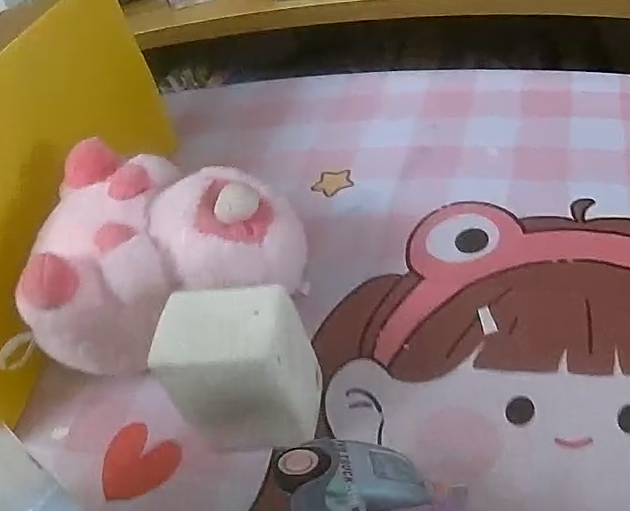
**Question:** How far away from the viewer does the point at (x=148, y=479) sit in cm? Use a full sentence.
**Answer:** From the lens, the point at (x=148, y=479) is about 22.4 centimeters away.

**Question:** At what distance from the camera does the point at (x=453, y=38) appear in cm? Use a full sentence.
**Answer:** The depth of the point at (x=453, y=38) is 50.4 centimeters.

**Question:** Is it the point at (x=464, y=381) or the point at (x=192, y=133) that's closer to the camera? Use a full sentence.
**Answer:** Checking the point at (x=464, y=381) against the point at (x=192, y=133), the one with less depth is the point at (x=464, y=381).

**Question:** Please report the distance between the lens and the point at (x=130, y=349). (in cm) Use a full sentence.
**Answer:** The distance from the camera to the point at (x=130, y=349) is 23.4 centimeters.

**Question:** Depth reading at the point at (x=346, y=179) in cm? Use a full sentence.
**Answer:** The range from the camera to the point at (x=346, y=179) is 31.8 centimeters.

